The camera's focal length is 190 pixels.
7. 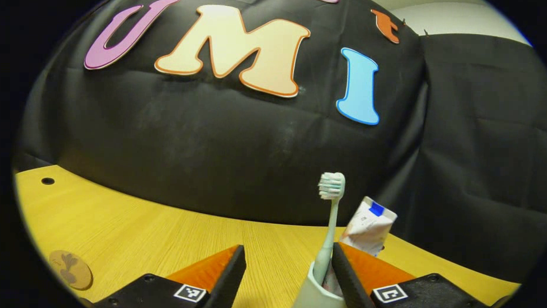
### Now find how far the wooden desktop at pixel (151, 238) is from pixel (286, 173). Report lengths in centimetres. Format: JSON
{"estimate_cm": 32.6}

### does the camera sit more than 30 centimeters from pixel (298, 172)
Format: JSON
{"estimate": true}

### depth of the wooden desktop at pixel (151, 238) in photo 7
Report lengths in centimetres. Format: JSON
{"estimate_cm": 21.8}

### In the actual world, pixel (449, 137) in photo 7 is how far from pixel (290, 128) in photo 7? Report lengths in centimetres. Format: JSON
{"estimate_cm": 57.9}

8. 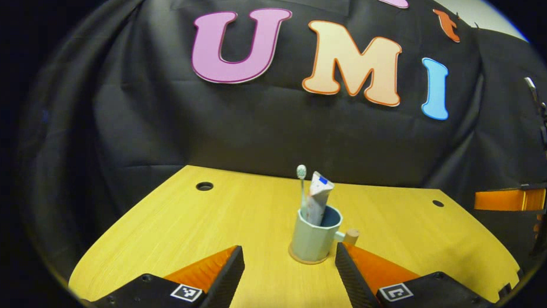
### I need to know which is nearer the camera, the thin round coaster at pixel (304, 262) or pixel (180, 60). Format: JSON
{"estimate": "thin round coaster at pixel (304, 262)"}

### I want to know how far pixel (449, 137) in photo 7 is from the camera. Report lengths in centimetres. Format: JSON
{"estimate_cm": 45.4}

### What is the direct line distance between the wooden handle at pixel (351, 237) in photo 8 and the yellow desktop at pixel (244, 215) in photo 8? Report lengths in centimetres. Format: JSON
{"estimate_cm": 26.4}

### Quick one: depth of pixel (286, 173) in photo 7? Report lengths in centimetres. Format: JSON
{"estimate_cm": 43.9}

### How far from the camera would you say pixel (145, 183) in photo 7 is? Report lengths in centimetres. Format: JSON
{"estimate_cm": 36.7}

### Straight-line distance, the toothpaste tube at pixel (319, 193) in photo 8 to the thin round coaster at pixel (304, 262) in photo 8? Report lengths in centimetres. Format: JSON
{"estimate_cm": 15.7}

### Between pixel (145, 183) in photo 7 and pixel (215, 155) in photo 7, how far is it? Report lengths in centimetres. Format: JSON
{"estimate_cm": 19.2}

